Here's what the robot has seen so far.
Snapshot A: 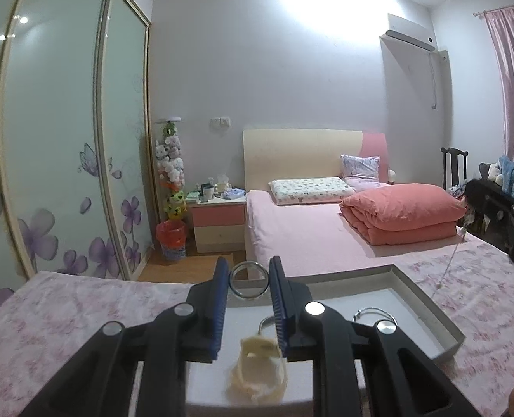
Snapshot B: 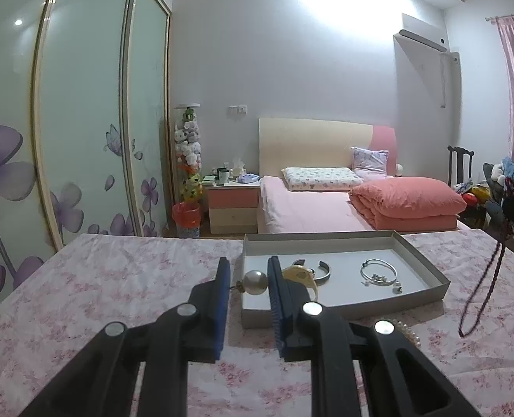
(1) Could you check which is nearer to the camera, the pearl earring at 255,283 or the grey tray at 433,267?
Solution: The pearl earring.
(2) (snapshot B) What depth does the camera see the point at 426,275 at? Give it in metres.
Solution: 0.33 m.
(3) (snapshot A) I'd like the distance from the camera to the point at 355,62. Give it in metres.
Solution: 1.96 m.
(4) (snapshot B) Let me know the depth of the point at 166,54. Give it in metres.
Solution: 1.82 m.
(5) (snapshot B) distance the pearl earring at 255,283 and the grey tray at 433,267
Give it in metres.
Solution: 0.37 m.
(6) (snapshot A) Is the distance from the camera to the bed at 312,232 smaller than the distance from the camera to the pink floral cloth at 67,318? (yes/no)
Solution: No.
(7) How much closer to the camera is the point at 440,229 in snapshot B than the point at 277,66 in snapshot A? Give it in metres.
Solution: 0.78 m.
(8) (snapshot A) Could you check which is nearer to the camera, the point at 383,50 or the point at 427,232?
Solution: The point at 427,232.
